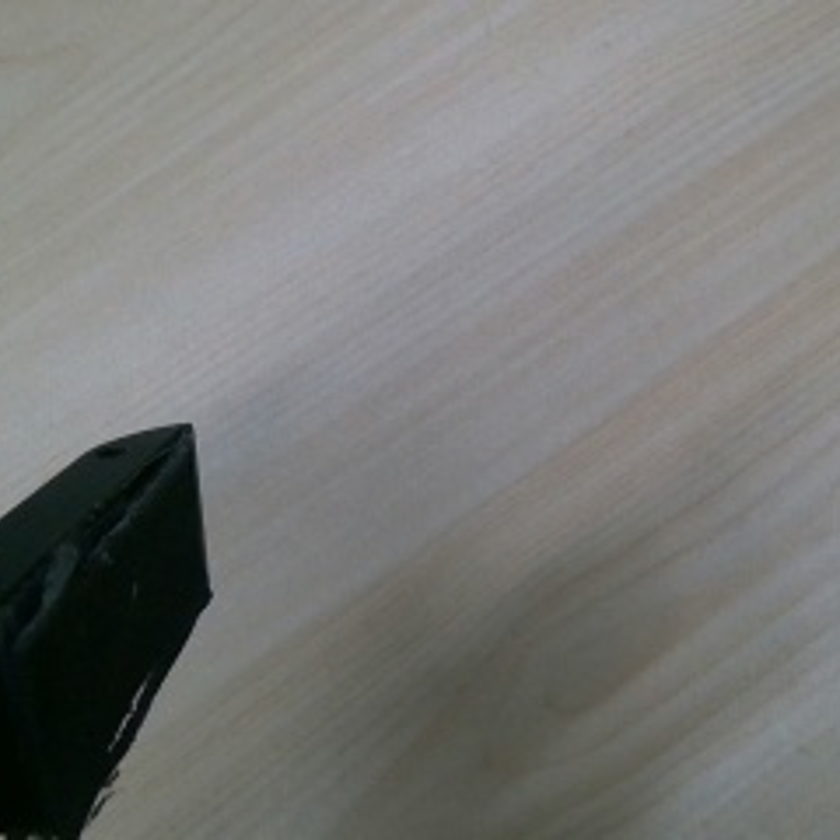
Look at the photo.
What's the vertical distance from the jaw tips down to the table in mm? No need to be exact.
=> 27
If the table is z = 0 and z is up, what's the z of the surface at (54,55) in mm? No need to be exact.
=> 0
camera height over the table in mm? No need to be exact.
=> 139
